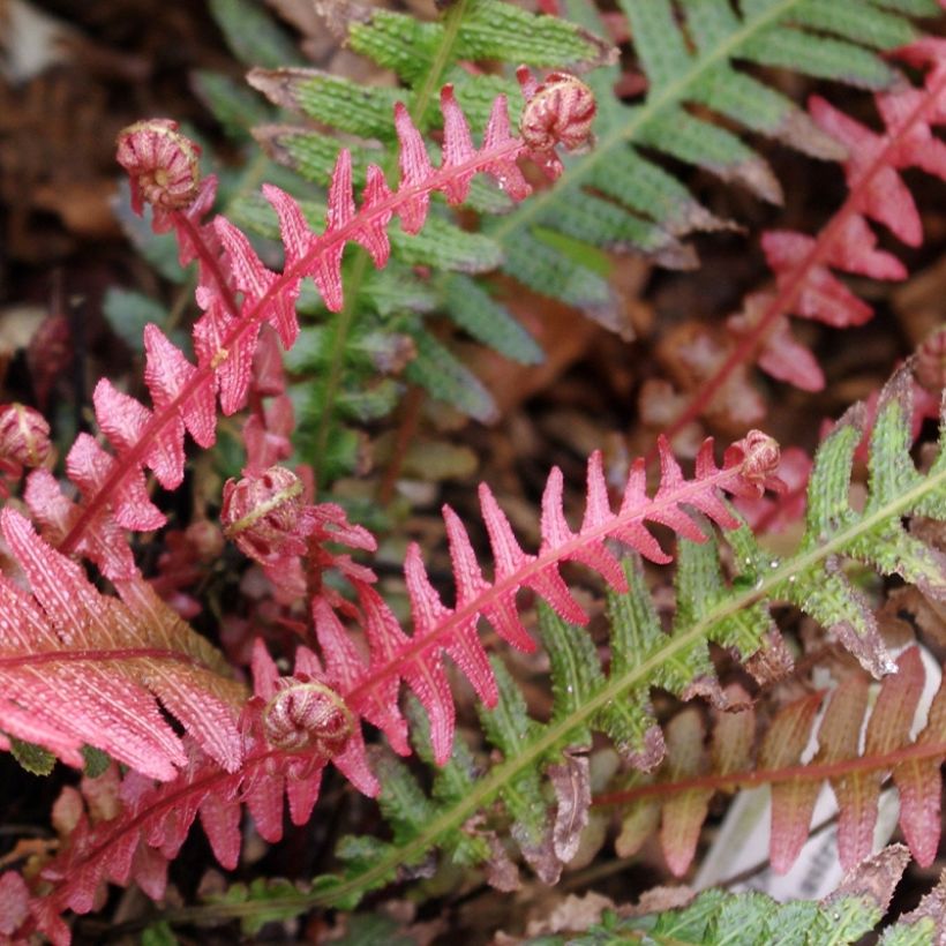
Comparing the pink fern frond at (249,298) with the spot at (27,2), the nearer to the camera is the pink fern frond at (249,298).
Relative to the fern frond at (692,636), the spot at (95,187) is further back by 0.140 m.
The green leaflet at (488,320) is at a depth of 0.296 m.
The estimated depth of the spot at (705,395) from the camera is 0.305 m.
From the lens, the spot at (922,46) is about 0.284 m away.
